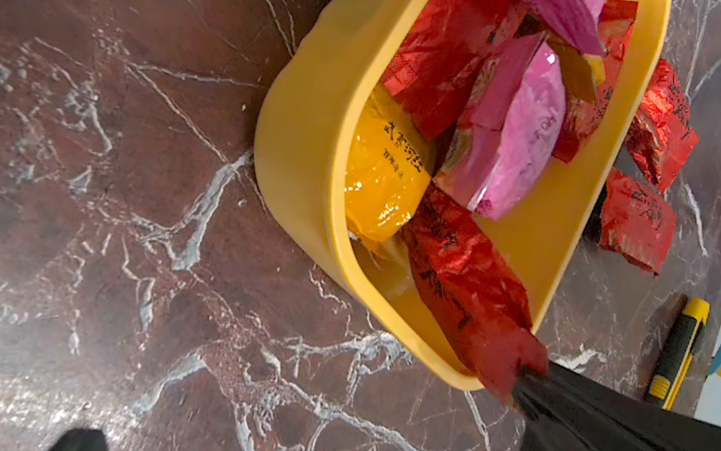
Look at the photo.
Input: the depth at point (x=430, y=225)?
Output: About 24.5 centimetres.
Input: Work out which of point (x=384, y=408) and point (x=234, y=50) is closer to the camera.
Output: Point (x=234, y=50).
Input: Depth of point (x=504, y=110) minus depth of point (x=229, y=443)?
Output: About -4.6 centimetres.
